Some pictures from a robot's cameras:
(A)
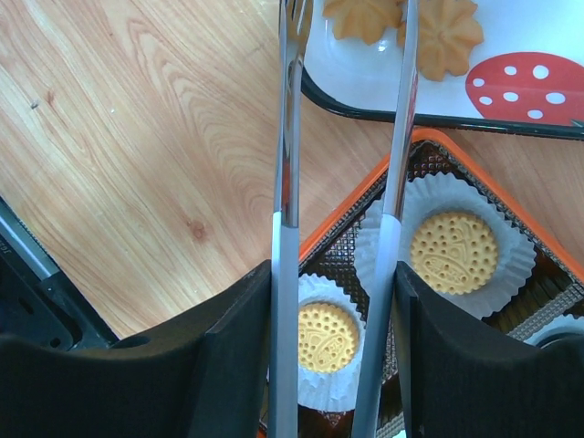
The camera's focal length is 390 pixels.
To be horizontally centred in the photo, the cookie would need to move left.
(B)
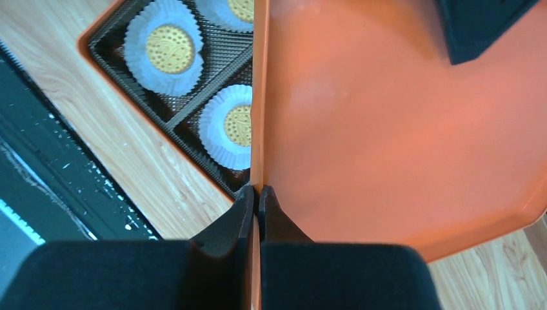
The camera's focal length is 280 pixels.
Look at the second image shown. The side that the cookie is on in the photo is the left.
